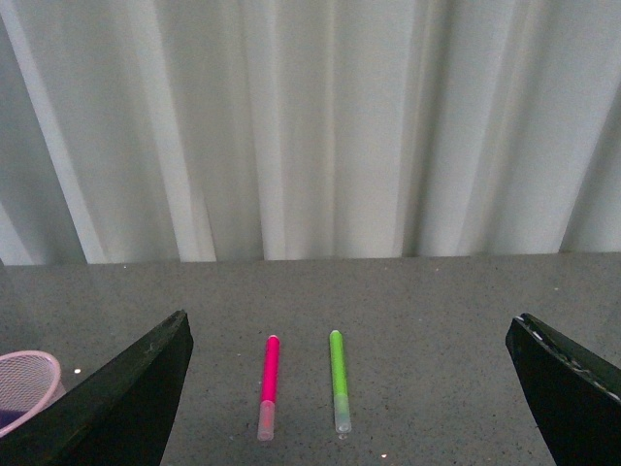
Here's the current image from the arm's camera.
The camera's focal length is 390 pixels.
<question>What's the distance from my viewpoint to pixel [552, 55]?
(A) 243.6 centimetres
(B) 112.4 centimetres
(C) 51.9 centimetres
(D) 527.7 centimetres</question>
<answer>(C)</answer>
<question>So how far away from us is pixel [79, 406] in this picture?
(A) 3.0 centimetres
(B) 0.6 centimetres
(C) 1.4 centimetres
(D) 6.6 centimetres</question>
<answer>(D)</answer>
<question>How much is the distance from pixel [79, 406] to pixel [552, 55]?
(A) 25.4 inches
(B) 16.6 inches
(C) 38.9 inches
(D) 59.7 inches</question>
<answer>(A)</answer>
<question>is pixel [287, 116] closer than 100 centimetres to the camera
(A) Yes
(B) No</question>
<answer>(A)</answer>
